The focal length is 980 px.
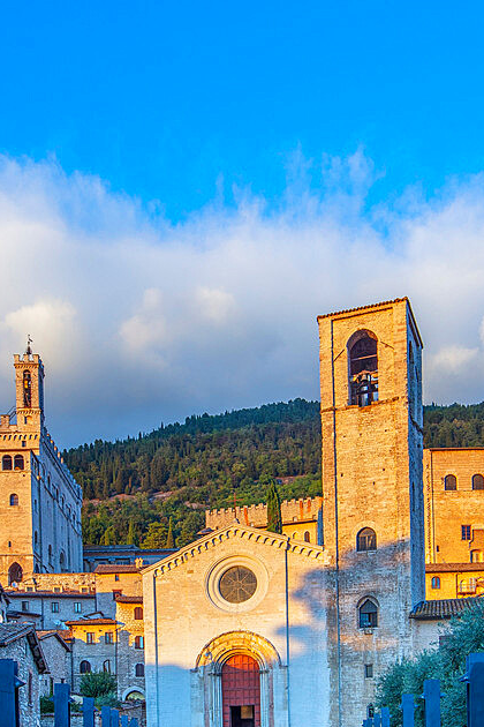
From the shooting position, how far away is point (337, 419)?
52154 millimetres

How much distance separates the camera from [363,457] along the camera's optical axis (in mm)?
50788

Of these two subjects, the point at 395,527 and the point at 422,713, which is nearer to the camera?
the point at 422,713

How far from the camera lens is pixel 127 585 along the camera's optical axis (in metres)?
72.7

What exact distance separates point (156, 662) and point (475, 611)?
24806mm

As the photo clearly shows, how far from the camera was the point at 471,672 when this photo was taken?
11.1m

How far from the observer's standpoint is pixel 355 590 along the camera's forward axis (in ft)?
163

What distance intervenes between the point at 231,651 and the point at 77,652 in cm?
1614

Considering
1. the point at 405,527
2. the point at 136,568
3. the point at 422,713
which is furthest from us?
the point at 136,568

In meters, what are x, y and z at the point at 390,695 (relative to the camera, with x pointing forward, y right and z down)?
(41.94, 6.45, 14.44)

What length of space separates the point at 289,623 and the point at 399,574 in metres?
6.71

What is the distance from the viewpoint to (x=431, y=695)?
14732mm

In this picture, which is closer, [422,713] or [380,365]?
[422,713]

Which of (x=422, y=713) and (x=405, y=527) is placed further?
(x=405, y=527)

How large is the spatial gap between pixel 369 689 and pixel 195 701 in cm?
929

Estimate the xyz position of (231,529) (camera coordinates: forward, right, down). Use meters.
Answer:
(52.63, -0.59, 8.97)

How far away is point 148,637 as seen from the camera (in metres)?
52.1

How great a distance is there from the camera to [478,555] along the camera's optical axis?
230 feet

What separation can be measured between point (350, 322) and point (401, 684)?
20.2 m

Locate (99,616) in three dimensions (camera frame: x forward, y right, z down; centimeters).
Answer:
(6643, -976, 1738)

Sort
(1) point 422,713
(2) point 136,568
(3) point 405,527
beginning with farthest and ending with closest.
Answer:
(2) point 136,568 → (3) point 405,527 → (1) point 422,713

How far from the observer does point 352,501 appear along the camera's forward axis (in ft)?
166

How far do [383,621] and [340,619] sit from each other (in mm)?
2357
